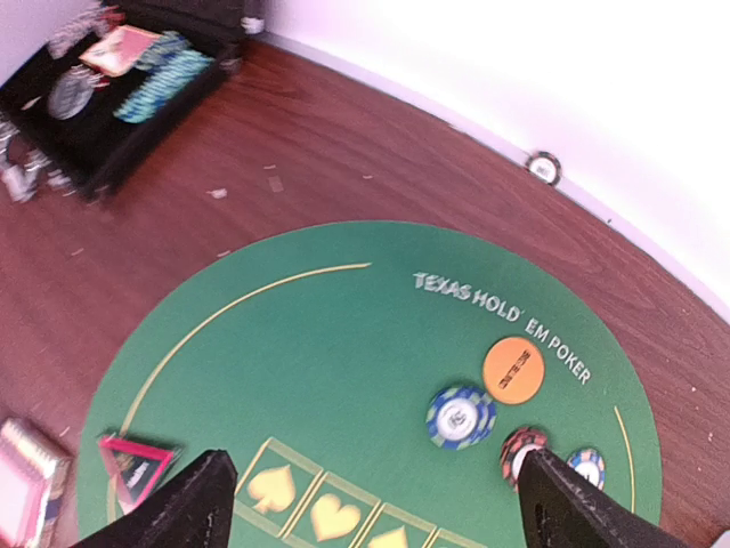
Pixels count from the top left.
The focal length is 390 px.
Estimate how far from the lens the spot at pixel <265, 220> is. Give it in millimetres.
about 295 mm
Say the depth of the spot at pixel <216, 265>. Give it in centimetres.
about 27.8 cm
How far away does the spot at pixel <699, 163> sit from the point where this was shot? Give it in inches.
about 8.9 in
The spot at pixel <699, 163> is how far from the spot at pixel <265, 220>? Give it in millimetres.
about 358 mm
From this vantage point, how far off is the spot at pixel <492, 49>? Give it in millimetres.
about 267 mm
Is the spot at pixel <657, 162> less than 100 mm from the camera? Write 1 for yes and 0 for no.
0
